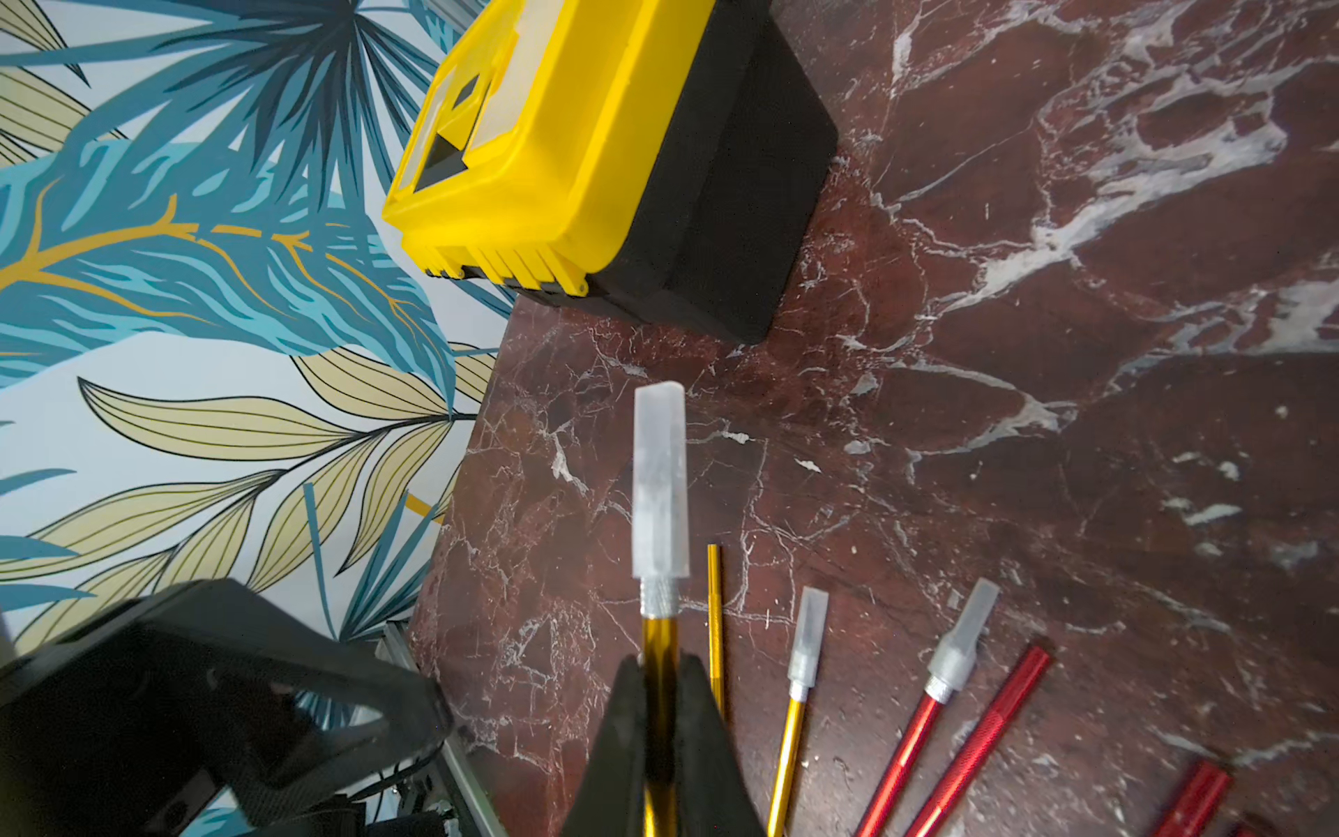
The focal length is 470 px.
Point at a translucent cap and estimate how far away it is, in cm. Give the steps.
Pixel: (657, 425)
Opposite edges: (632, 481), (685, 479)
Apparent size = sqrt((685 - 632)^2 + (481 - 479)^2) = 53 px
Physical size: about 1.1 cm
Distance from the camera = focal length * physical size / apparent size = 470 * 1.1 / 53 = 9.8 cm
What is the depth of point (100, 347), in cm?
43.5
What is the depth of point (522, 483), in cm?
47.2
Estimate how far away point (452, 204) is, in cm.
26.1
